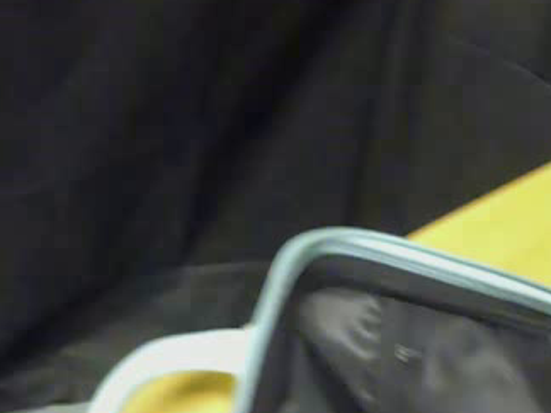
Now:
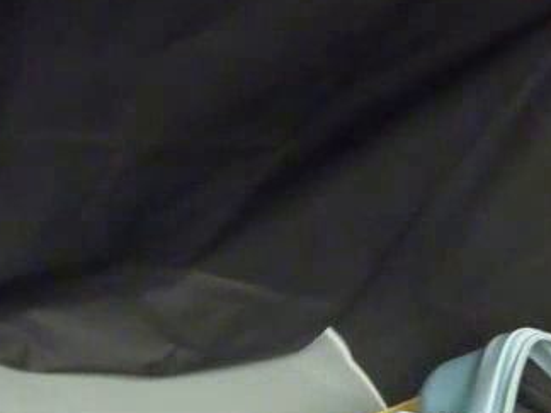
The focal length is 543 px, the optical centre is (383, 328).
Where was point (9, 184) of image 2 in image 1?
out of view
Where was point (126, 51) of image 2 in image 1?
[19, 113]
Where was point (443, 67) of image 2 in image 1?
[303, 18]
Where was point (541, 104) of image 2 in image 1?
[421, 16]
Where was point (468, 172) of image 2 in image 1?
[386, 99]
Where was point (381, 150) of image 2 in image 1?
[292, 107]
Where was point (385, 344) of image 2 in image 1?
hidden
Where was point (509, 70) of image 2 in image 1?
out of view
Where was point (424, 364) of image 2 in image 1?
hidden
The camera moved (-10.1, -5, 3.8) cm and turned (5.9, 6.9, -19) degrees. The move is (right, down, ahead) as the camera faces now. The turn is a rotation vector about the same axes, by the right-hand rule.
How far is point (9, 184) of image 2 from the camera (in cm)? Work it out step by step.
In image 1: out of view, so can't triangulate
Estimated depth ≈ 41.2 cm
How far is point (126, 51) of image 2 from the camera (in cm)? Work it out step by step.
In image 1: (19, 113)
Lens distortion: too large to triangulate
Estimated depth ≈ 35.2 cm
